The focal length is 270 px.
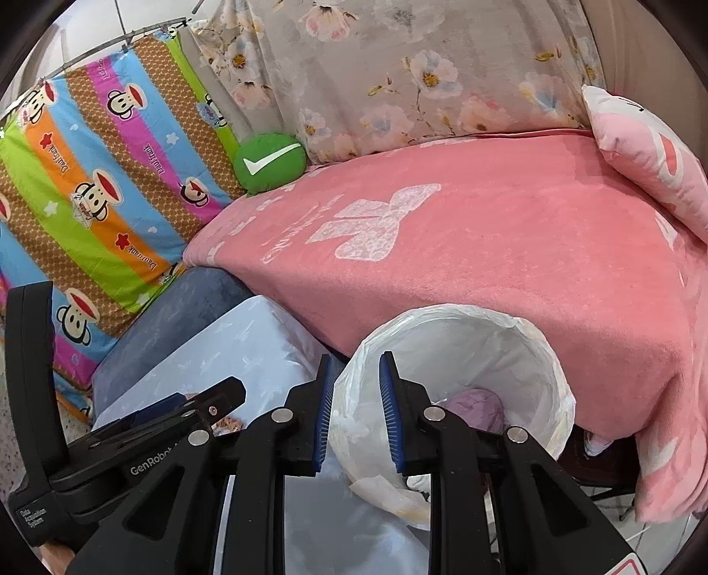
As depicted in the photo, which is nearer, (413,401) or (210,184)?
(413,401)

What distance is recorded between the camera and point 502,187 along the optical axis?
43.8 centimetres

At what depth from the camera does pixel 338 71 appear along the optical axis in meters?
0.724

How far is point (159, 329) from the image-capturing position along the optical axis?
711 millimetres

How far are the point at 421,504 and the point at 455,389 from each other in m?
0.254

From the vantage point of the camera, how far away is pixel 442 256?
36.7 centimetres

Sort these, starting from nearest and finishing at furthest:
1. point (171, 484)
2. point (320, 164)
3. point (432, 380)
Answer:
point (171, 484) → point (432, 380) → point (320, 164)

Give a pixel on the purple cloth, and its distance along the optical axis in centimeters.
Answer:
(476,407), 36.1 centimeters

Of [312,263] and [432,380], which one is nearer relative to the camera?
[432,380]

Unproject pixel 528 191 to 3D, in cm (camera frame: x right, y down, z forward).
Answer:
(30.9, -19.1, 39.6)

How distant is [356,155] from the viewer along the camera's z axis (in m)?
1.066

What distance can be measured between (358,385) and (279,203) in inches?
30.25

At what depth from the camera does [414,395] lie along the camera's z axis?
0.096m

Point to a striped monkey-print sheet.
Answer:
(89, 186)

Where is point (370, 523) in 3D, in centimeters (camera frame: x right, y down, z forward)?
(1.3, 20.4, 18.6)

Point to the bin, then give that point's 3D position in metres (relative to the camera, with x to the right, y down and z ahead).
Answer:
(487, 312), at (0.152, 0.017, 0.292)

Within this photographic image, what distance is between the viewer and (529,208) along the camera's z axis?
36.2 cm

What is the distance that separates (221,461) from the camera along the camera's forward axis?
0.065 m

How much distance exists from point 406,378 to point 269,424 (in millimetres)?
334

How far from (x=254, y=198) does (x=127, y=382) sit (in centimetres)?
92.5
